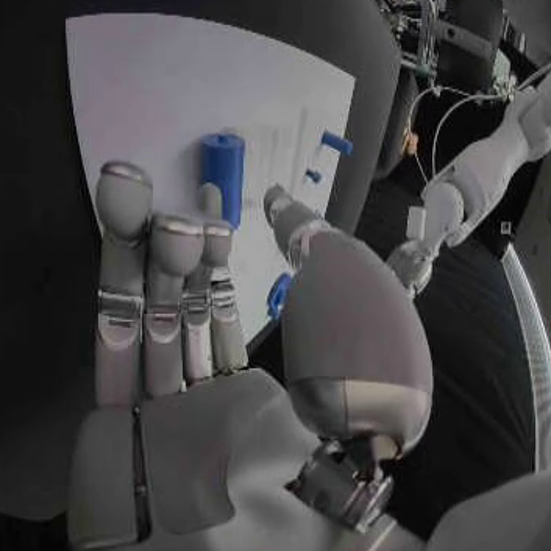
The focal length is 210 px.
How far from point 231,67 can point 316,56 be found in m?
0.122

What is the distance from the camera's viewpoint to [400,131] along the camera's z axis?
1.199 m

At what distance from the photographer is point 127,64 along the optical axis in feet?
0.233

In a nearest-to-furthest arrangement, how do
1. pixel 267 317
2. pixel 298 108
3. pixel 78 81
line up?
pixel 78 81, pixel 298 108, pixel 267 317

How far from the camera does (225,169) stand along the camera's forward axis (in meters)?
0.128

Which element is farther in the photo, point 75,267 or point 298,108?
point 298,108

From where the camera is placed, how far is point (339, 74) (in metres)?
0.228

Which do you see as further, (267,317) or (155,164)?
(267,317)

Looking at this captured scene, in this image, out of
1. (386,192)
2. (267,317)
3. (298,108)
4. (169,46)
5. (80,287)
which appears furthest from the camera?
(386,192)

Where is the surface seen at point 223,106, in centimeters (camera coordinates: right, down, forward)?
(-3.7, -10.2, 13.4)

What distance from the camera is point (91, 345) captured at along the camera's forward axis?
0.136 meters

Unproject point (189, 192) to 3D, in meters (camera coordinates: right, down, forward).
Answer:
(-0.066, -0.052, 0.148)

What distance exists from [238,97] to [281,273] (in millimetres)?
254

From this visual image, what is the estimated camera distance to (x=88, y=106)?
0.066 metres

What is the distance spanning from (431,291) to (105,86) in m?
1.821

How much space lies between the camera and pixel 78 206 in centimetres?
8.9

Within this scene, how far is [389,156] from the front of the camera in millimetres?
1226

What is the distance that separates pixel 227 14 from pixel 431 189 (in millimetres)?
477

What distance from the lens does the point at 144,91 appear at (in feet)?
0.284

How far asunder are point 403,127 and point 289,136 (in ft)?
4.987

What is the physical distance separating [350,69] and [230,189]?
0.924ft

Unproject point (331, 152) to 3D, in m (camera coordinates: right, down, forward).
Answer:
(0.093, -0.154, 0.306)
